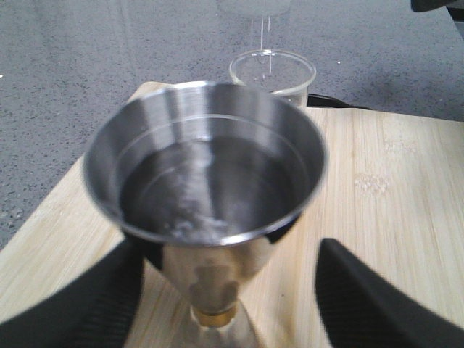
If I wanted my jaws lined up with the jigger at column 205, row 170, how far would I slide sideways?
Left: 8 millimeters

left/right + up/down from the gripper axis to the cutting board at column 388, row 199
Right: 94 millimeters, down: 25 millimeters

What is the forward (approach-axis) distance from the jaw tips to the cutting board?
92 millimeters

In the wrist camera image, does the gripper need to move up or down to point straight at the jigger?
Up

